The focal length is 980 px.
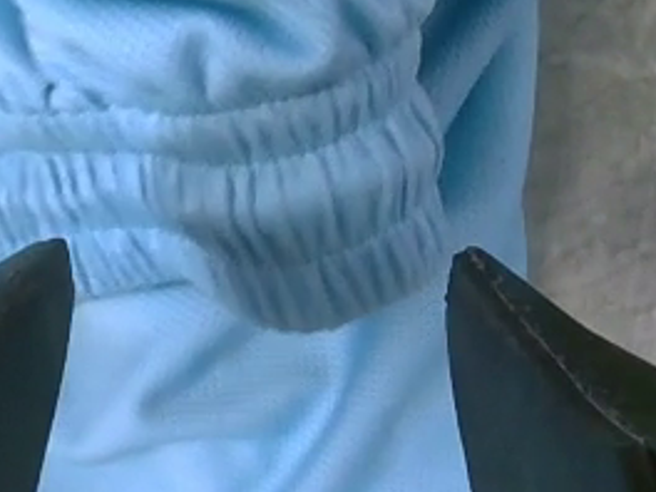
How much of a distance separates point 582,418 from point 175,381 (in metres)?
0.131

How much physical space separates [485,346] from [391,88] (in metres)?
0.053

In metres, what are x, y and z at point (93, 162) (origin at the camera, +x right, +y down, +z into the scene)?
(-0.044, -0.016, 0.182)

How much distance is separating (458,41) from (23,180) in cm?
9.0

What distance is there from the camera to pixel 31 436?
0.129 metres

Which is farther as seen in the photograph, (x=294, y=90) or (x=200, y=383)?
(x=200, y=383)

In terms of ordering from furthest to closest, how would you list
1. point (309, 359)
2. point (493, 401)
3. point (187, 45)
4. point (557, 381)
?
point (309, 359) > point (187, 45) > point (493, 401) > point (557, 381)

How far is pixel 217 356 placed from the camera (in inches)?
8.04

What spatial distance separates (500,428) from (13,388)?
0.058 m

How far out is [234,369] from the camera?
206mm

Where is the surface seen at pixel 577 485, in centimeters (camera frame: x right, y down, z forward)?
(2.0, 1.9, 8.2)

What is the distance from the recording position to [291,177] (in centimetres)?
15.9

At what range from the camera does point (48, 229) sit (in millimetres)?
197

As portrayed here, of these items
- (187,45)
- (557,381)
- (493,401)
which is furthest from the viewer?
(187,45)

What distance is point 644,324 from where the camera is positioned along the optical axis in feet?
0.696

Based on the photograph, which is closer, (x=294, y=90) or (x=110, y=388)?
(x=294, y=90)

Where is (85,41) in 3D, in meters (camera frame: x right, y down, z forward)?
(-0.038, -0.032, 0.148)

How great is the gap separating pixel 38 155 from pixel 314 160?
6.3 centimetres

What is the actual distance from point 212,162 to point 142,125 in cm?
1.4

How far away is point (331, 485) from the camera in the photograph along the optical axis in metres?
0.210

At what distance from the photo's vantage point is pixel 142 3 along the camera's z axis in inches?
5.68

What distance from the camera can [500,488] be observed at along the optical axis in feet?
0.370

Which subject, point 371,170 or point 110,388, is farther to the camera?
point 110,388
